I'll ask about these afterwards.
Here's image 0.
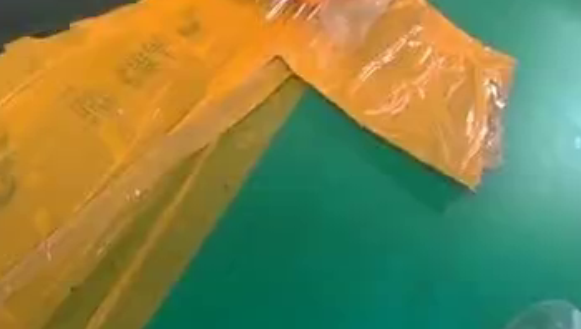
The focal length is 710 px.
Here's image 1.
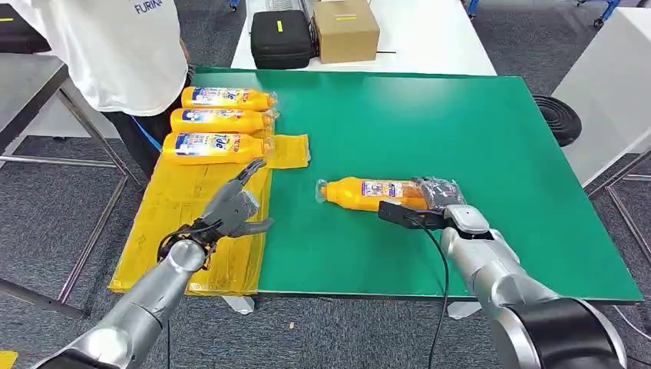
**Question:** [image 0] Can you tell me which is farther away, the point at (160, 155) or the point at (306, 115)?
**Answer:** point at (306, 115)

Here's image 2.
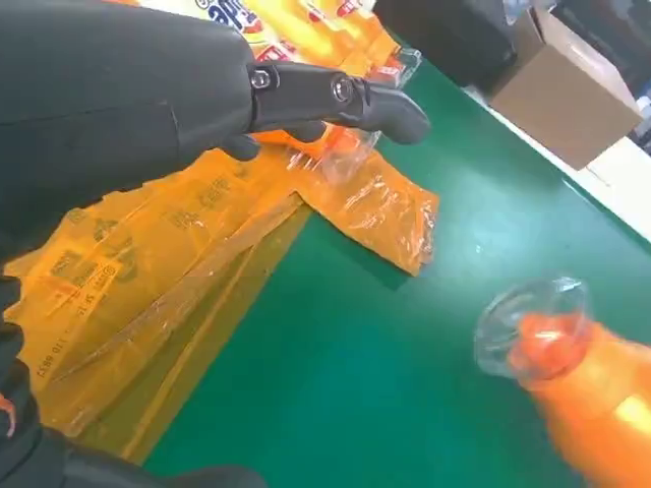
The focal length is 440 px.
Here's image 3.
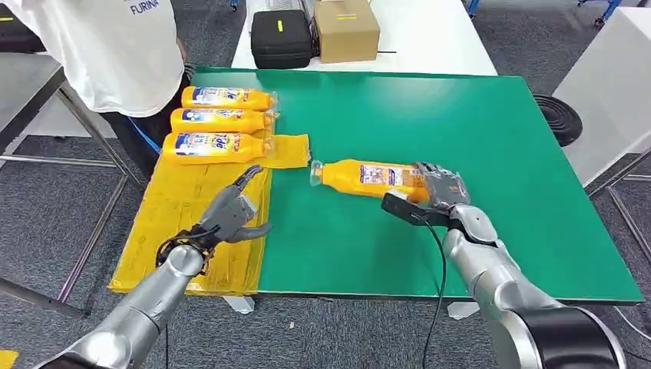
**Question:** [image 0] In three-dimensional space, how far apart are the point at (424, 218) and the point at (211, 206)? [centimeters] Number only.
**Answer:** 11

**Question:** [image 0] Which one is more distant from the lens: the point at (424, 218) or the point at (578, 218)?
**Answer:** point at (578, 218)

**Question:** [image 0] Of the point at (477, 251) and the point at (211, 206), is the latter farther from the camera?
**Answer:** No

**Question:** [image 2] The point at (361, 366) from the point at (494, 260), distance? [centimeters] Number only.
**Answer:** 24

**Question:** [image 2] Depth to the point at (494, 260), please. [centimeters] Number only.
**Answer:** 46

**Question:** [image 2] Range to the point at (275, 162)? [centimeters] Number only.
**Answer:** 36

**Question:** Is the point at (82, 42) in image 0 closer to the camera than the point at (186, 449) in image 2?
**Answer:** No

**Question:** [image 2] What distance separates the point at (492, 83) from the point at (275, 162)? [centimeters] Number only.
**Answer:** 53

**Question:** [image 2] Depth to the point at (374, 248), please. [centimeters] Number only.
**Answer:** 36

